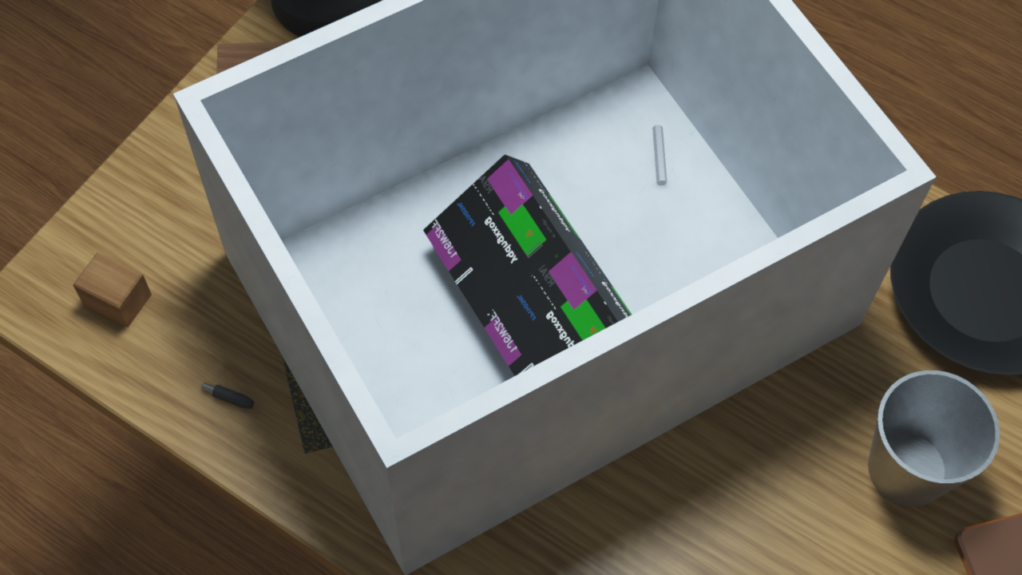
From where this photo was taken, how far away is the box at (523, 266)?
(a) 1.107 metres
(b) 0.507 metres
-> (a) 1.107 metres
How far away from the viewer does the point at (419, 296) sit?
(a) 0.335 metres
(b) 1.163 metres
(c) 0.624 metres
-> (b) 1.163 metres
What's the straight distance from the point at (419, 296) over to the box at (523, 266)?
(a) 0.100 metres
(b) 0.065 metres
-> (a) 0.100 metres
what is distance of the plug at (228, 395) to the camera
(a) 0.254 metres
(b) 1.116 metres
(c) 0.533 metres
-> (b) 1.116 metres
the depth at the block at (112, 289)?
(a) 2.172 metres
(b) 1.125 metres
-> (b) 1.125 metres
